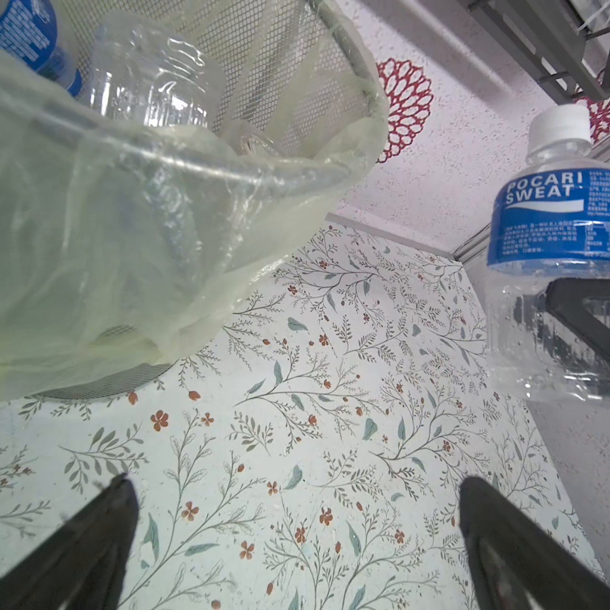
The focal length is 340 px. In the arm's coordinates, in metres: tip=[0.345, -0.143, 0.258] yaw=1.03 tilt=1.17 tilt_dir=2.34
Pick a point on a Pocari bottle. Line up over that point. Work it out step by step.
Pocari bottle: pixel (560, 225)
Where the gripper would land: (145, 540)
Error right in the picture ≈ 0.115 m
Error up in the picture ≈ 0.113 m
Picture right, in the arm's axes = (cos(yaw), sin(yaw)) = (cos(1.03), sin(1.03)) = (0.515, 0.857)
Picture up, in the arm's axes = (-sin(yaw), cos(yaw)) = (-0.857, 0.515)
Move = error right · picture right + error up · picture up = 0.115 · (0.515, 0.857) + 0.113 · (-0.857, 0.515) = (-0.038, 0.157) m
New position = tip + move = (0.345, -0.143) + (-0.038, 0.157) = (0.307, 0.014) m
Length of the move = √((-0.038)² + 0.157²) = 0.162 m
Lined up to begin with (within 0.02 m)? 0.162 ≥ 0.02, so no
